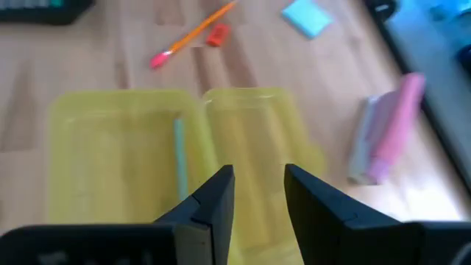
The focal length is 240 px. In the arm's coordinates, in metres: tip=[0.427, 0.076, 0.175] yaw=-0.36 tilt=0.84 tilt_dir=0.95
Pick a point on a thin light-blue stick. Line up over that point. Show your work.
Thin light-blue stick: at (178, 159)
Going straight down, the gripper lands at: (204, 216)
Offset right in the picture: about -0.036 m
Offset up in the picture: about 0.062 m
Picture right, in the arm's axes = (cos(yaw), sin(yaw)) = (cos(-0.36), sin(-0.36)) = (0.936, -0.352)
Picture up, in the arm's axes = (-sin(yaw), cos(yaw)) = (0.352, 0.936)
Move = offset right * picture right + offset up * picture up = -0.036 * (0.936, -0.352) + 0.062 * (0.352, 0.936) = (-0.012, 0.071) m
Goal = tip + move = (0.427, 0.076) + (-0.012, 0.071) = (0.415, 0.147) m
Distance to move = sqrt((-0.012)^2 + 0.071^2) = 0.072 m
Lined up to begin with (within 0.02 m)? 0.072 >= 0.02, so no
